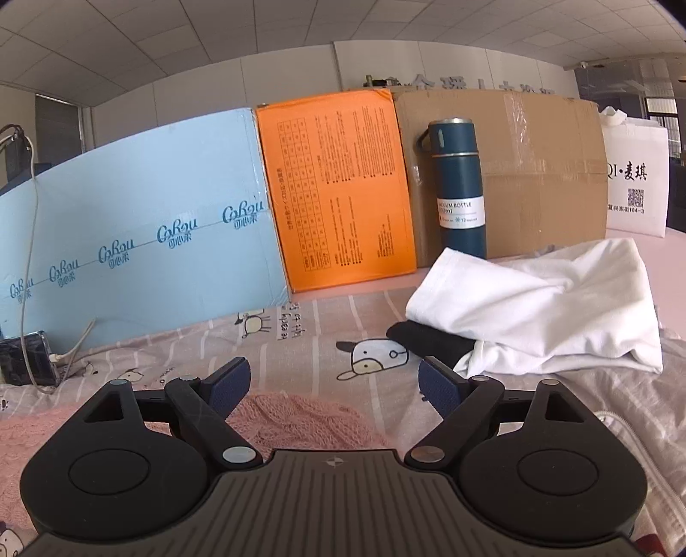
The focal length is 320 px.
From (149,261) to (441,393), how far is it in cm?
37.8

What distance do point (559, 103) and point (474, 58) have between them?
4.635 meters

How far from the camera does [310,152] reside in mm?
428

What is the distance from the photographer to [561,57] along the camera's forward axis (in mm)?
3146

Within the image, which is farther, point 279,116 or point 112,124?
point 112,124

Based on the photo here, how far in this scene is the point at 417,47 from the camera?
11.034 feet

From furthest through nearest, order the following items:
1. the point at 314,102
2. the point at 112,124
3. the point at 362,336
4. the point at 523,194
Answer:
the point at 112,124
the point at 523,194
the point at 314,102
the point at 362,336

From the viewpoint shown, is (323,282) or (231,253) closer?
(231,253)

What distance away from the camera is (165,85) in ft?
10.163

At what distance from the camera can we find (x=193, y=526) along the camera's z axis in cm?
3.6

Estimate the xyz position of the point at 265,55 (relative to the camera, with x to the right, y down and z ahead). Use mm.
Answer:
(-843, -2918, 3221)

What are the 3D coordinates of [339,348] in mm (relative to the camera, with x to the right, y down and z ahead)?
(7, 56, 286)

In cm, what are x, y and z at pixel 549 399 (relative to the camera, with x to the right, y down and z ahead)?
(6.5, 3.4, 7.4)

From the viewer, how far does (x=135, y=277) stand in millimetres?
356

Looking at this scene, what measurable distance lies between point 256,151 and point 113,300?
0.271 m

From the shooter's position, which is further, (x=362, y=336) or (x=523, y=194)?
(x=523, y=194)

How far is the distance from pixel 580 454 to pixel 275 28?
3.876 m

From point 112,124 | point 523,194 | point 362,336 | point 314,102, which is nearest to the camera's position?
point 362,336

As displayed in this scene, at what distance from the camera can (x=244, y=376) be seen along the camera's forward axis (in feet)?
0.389

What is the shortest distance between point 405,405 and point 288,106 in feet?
1.334

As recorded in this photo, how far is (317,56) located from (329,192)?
4001 mm

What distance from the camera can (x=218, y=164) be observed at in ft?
1.184

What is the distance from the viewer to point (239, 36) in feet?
8.509
